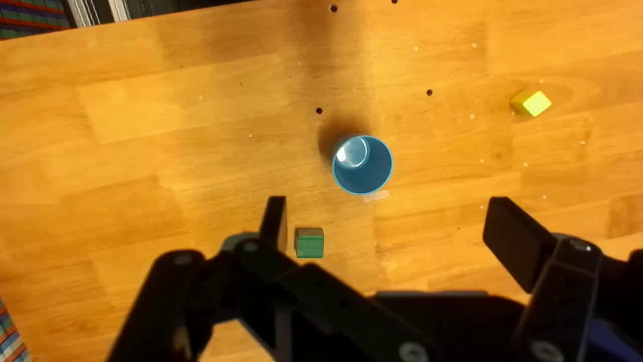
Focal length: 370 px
<question>Is the camera more than 97 centimeters away from the tiny bright yellow cube at (533, 103)? (yes/no)</question>
<answer>no</answer>
<question>How much distance separates the camera from the small green block at (310, 246), in centimeters?</question>
<answer>~60.2 centimeters</answer>
<question>Compute the norm of the vector from the small green block at (310, 246) to pixel (583, 208). Report lengths in centimeters.</question>
<answer>~48.5 centimeters</answer>
